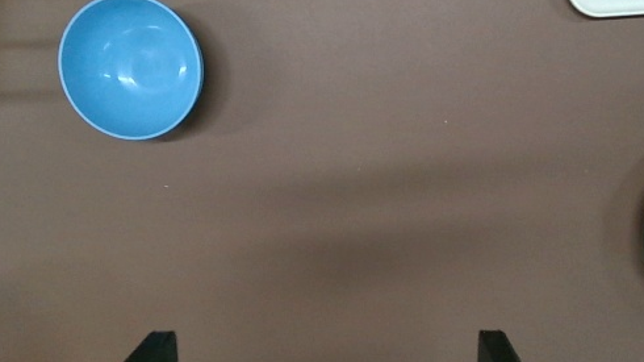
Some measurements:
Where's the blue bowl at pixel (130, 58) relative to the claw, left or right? left
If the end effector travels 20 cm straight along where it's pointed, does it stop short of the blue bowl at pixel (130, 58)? yes
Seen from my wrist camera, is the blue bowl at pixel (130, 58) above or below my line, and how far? 12.3 cm up
